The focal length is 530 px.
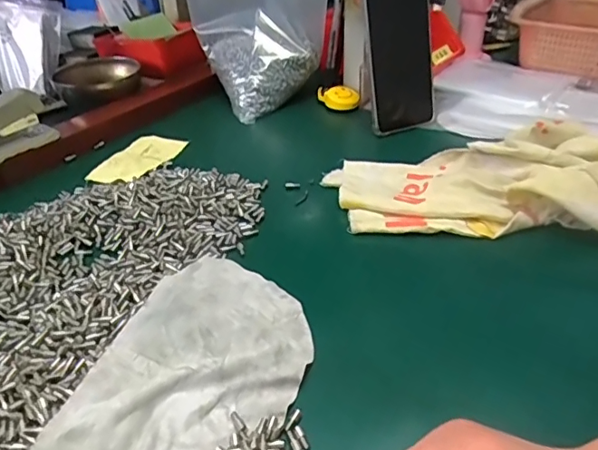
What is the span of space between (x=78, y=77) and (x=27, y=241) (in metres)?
0.357

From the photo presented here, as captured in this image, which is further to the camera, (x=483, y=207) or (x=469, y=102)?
(x=469, y=102)

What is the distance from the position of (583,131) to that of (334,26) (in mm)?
317

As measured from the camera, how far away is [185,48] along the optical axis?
2.322ft

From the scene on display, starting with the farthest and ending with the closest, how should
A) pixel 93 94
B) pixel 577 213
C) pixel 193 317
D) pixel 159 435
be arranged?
1. pixel 93 94
2. pixel 577 213
3. pixel 193 317
4. pixel 159 435

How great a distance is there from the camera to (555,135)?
50.7 cm

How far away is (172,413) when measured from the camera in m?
0.299

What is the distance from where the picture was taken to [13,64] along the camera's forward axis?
69.2 cm

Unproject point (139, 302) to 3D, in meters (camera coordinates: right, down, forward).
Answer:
(-0.112, 0.054, 0.372)

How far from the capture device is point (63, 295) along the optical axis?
38.6 cm

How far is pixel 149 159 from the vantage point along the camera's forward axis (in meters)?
0.570

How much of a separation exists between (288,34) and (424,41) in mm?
170

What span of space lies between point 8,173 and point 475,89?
1.761 ft

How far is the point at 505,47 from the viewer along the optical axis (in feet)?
2.760

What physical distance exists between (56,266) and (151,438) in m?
0.194

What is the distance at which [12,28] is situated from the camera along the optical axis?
67.6cm

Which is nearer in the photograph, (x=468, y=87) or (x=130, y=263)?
(x=130, y=263)

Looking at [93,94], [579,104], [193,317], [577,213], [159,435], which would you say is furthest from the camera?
[93,94]

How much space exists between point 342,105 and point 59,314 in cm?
42.7

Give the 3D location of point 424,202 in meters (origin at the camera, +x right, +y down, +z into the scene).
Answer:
(0.109, -0.019, 0.460)

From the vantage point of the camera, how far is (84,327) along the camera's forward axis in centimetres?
35.4

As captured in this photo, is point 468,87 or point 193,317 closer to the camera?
point 193,317

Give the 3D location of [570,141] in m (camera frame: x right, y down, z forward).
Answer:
(0.249, -0.076, 0.488)
